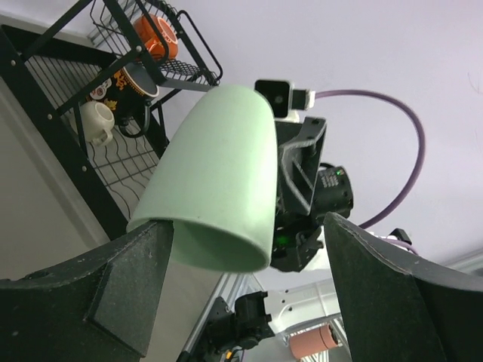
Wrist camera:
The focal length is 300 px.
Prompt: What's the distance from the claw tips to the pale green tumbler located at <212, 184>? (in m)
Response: 0.026m in a straight line.

